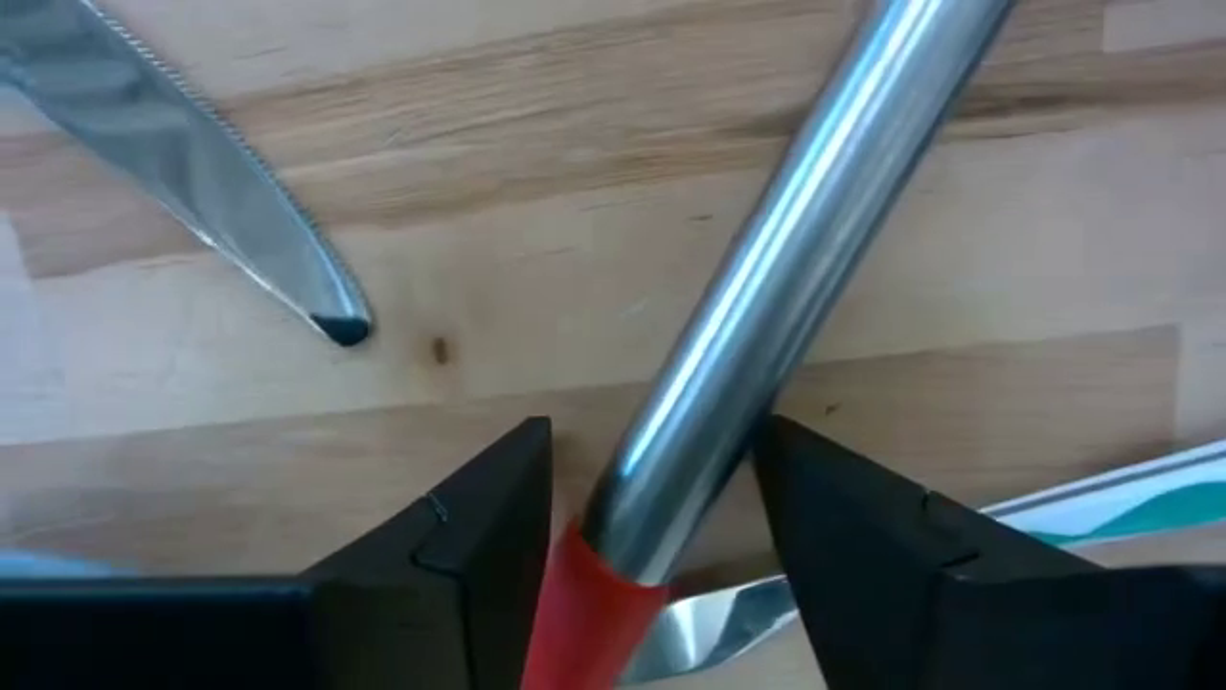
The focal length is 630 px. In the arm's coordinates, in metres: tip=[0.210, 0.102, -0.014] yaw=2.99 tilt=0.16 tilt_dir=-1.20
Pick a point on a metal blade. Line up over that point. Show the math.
Metal blade: pixel (100, 85)
Spot straight below the gripper: (668, 446)
Error right in the image ≈ -0.095 m
Error up in the image ≈ 0.060 m
Image right, in the arm's axes = (cos(yaw), sin(yaw)) = (cos(2.99), sin(2.99)) = (-0.989, 0.151)
Image up, in the arm's axes = (-sin(yaw), cos(yaw)) = (-0.151, -0.989)
Move = error right × image right + error up × image up = -0.095 × (-0.989, 0.151) + 0.060 × (-0.151, -0.989) = (0.085, -0.074) m
Goal = tip + move = (0.210, 0.102) + (0.085, -0.074) = (0.295, 0.028) m
Length of the move = √(0.085² + (-0.074)²) = 0.113 m
Lined up already (within 0.02 m)? 0.113 ≥ 0.02, so no
